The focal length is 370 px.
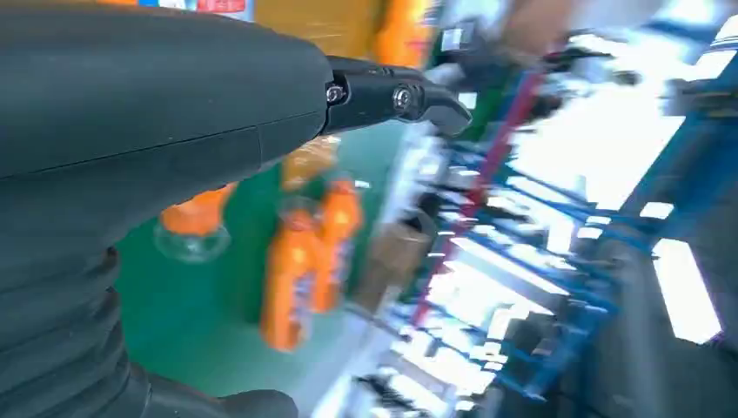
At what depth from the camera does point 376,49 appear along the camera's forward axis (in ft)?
1.699

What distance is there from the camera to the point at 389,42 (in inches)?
19.67

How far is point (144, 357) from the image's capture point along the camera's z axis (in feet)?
1.370

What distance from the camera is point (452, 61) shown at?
837mm
